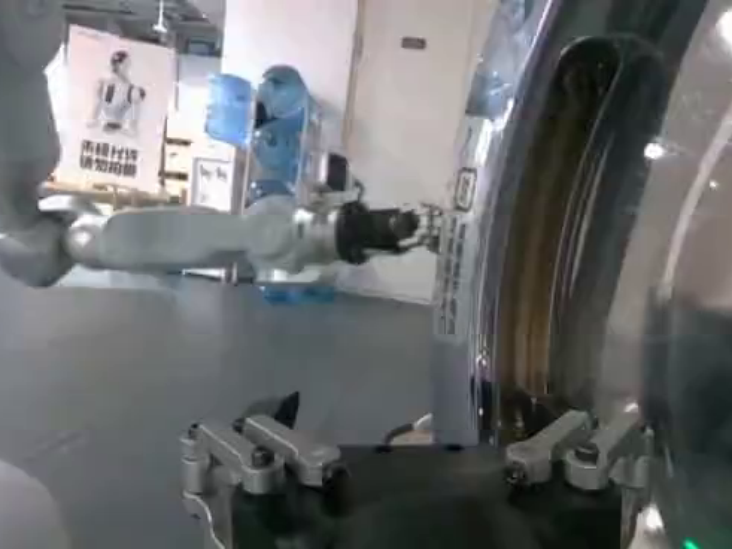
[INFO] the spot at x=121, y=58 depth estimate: 2.045 m.
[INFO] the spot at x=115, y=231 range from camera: 0.584 m.
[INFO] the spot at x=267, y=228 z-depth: 0.556 m.
